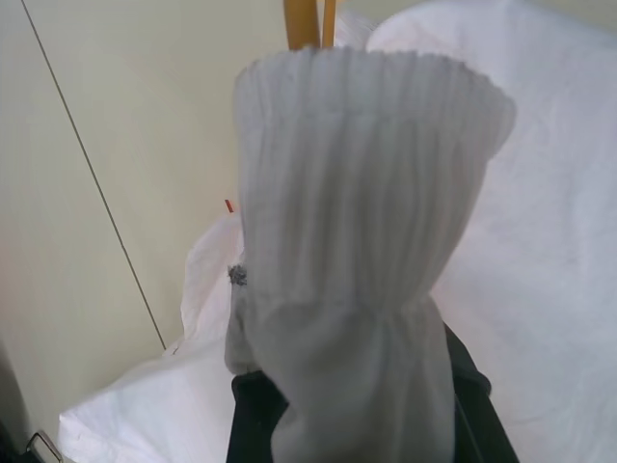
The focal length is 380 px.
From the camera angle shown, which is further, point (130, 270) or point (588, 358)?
point (130, 270)

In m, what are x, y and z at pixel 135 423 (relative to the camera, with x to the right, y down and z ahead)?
(-0.091, 0.100, 0.198)

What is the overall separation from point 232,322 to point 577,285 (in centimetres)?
15.2

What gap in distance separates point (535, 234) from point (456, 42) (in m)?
0.094

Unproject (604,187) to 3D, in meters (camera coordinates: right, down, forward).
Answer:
(0.122, -0.020, 0.154)

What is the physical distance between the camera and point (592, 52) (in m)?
0.158

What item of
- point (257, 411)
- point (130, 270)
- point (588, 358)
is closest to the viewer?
point (257, 411)

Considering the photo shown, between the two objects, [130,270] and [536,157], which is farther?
[130,270]

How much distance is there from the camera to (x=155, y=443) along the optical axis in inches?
7.52

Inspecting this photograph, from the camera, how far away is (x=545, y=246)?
16.2cm

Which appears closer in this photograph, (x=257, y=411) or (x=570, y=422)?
(x=257, y=411)

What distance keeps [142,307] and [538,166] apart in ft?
0.814

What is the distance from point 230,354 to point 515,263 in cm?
14.2

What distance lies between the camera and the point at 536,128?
6.46 inches

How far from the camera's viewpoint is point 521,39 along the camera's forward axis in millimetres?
166

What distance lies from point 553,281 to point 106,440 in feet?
0.775

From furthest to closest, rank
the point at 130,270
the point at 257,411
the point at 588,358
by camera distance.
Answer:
the point at 130,270
the point at 588,358
the point at 257,411

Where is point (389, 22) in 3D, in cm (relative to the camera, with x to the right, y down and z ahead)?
(3.8, -9.7, 17.2)

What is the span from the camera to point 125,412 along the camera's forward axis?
7.95 inches

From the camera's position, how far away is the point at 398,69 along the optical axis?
2.56 inches

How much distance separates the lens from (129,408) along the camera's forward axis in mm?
202

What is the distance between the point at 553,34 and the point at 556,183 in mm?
65

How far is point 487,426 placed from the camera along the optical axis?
0.198ft
